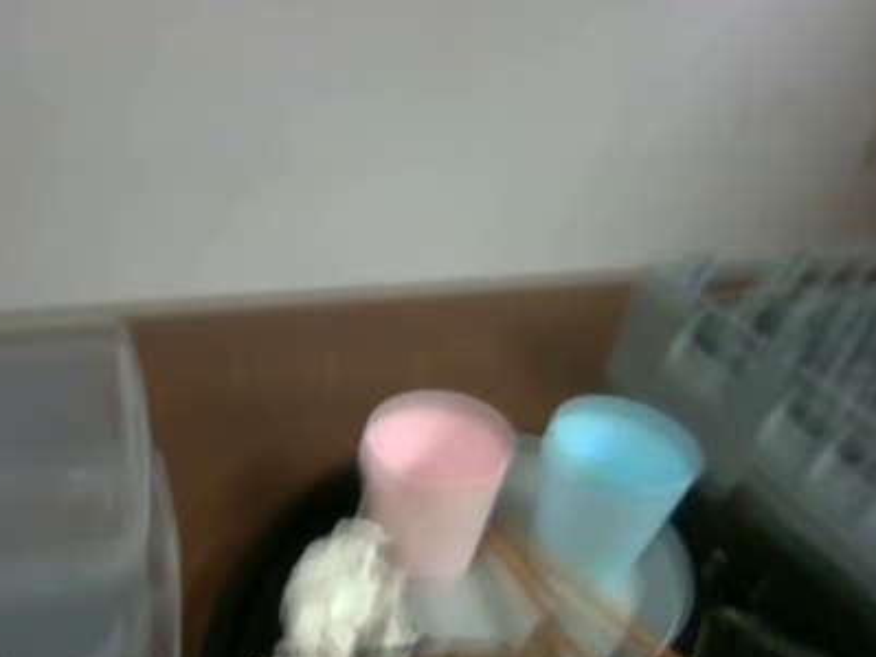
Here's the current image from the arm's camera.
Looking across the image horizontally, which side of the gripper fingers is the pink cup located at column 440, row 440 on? right
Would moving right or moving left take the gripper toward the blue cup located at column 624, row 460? right
